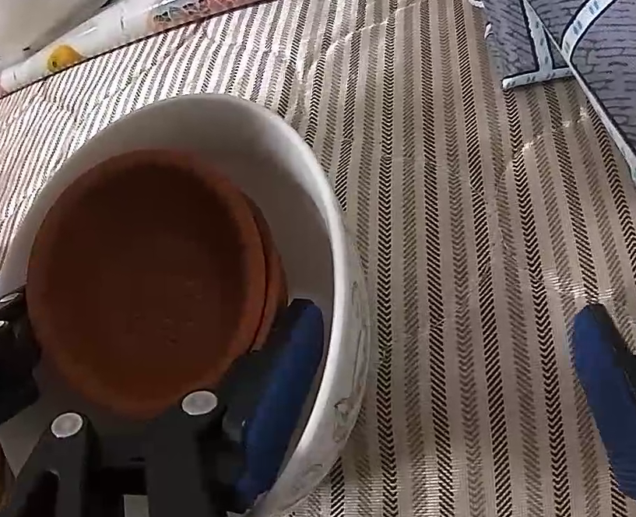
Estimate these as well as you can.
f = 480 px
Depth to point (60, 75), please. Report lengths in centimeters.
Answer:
about 29.7 cm
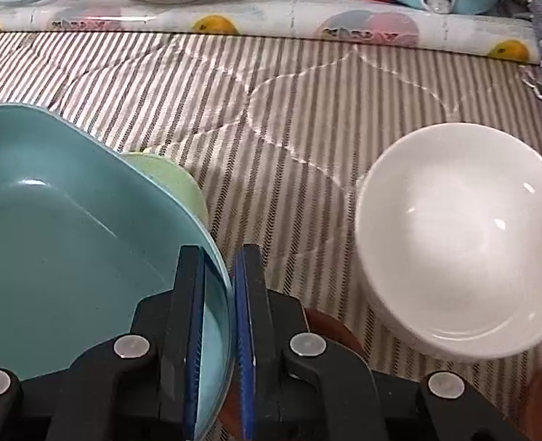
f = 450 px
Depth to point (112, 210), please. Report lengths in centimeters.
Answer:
about 14.1 cm
